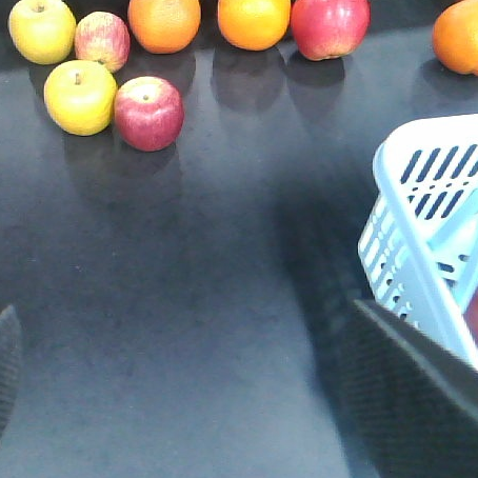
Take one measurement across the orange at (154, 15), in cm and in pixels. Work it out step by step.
True size ~ 8.9 cm
Edge pixels: (128, 15), (200, 15)
Size in the image = 200 - 128 = 72 px
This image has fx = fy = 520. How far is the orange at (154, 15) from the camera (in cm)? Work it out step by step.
Distance = focal length * true size / size in the image = 520 * 8.9 / 72 = 64.3 cm
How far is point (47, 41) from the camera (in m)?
0.63
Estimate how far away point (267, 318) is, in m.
0.48
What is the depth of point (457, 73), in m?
0.67
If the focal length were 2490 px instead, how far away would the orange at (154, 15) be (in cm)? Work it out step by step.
Distance = focal length * true size / size in the image = 2490 * 8.9 / 72 = 307.8 cm
